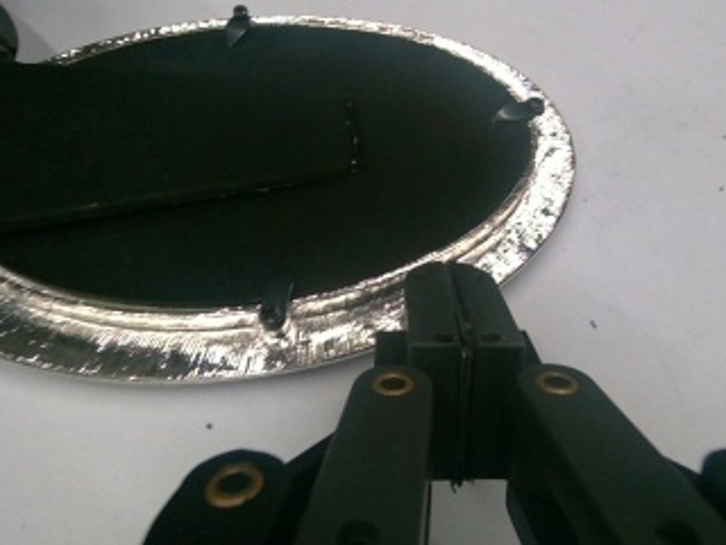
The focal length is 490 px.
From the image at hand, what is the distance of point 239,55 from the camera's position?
6.27 inches

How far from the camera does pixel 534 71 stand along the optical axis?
16.4cm

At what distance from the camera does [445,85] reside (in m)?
0.14

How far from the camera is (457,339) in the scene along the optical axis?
7.0 cm

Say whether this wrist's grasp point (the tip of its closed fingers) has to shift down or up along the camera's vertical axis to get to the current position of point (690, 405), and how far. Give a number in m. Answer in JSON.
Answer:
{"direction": "down", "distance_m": 0.023}

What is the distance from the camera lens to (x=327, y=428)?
10.3 centimetres

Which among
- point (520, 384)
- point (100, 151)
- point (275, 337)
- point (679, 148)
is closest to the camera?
point (520, 384)

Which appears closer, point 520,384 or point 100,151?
point 520,384

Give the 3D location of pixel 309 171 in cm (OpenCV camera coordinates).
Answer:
(-1.2, -2.4, 11.7)

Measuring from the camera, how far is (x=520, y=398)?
63 millimetres

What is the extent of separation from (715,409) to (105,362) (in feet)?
0.41

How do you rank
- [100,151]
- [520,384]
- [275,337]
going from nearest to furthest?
[520,384] < [275,337] < [100,151]

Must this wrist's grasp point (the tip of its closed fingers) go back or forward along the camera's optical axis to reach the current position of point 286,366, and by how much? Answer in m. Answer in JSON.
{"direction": "back", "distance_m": 0.019}

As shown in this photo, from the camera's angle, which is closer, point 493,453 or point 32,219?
point 493,453

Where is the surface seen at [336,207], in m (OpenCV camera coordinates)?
(-0.006, -0.015, 0.112)

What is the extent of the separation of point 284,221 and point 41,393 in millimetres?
62

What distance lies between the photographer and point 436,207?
112 mm

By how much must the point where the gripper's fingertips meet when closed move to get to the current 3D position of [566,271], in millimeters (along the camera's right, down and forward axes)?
(34, -7, 10)

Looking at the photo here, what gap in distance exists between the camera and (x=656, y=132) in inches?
5.83

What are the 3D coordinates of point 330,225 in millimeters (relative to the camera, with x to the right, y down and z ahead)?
(-7, -10, 108)

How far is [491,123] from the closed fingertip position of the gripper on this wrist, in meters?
0.05

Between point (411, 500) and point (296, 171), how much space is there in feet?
0.28

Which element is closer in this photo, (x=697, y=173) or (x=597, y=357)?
(x=597, y=357)

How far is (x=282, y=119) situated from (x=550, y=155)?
0.232 ft

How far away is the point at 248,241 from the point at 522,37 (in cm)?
13.3

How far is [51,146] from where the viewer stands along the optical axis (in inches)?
5.10

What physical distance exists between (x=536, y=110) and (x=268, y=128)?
7.3 centimetres
